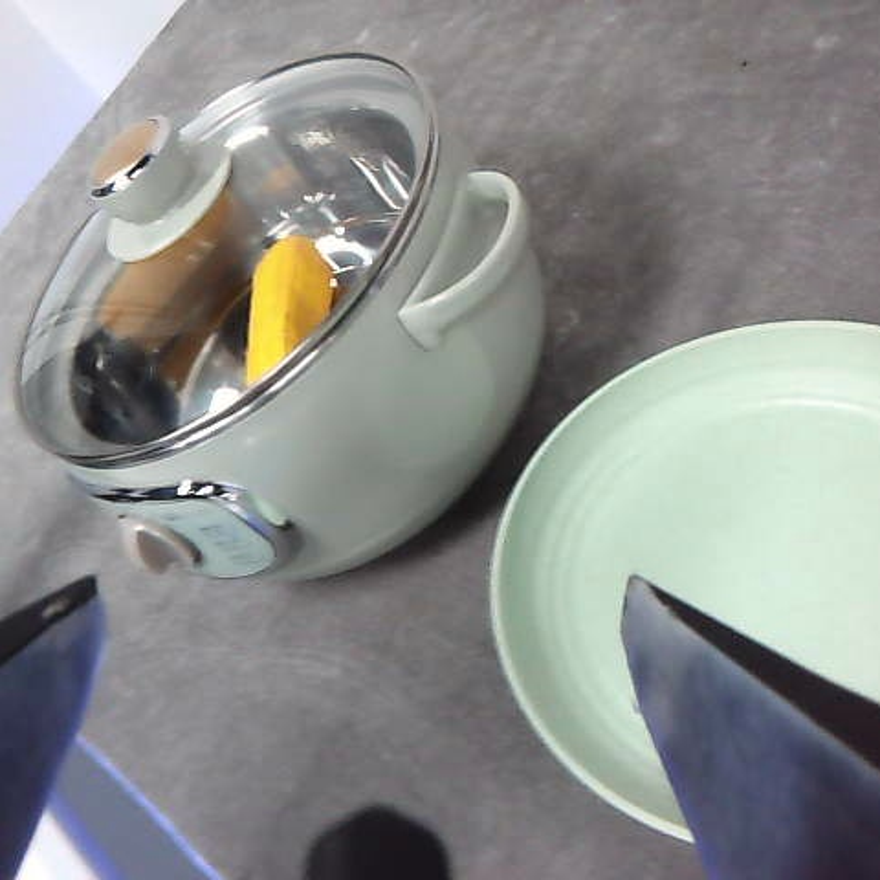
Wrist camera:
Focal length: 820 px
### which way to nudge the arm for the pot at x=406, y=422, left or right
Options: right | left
right

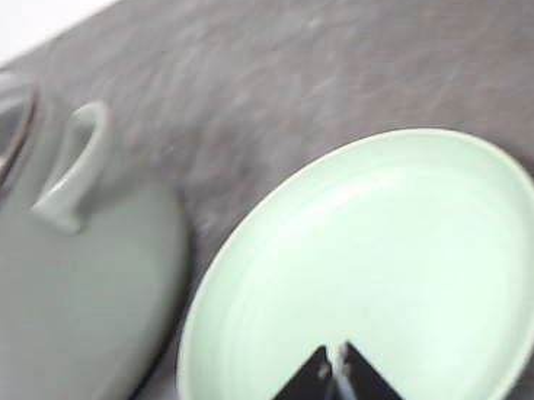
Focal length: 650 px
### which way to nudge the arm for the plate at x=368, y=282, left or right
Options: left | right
right

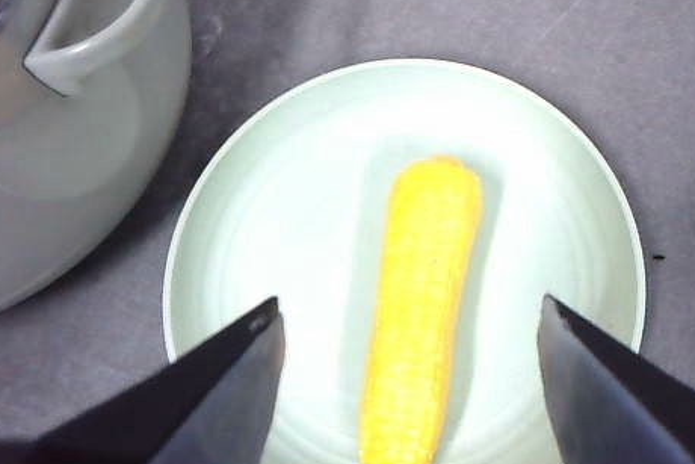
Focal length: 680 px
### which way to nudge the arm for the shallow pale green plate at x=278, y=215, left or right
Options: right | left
left

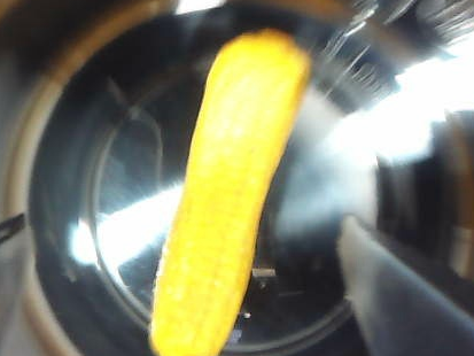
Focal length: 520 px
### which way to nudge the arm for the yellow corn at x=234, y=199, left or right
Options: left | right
right

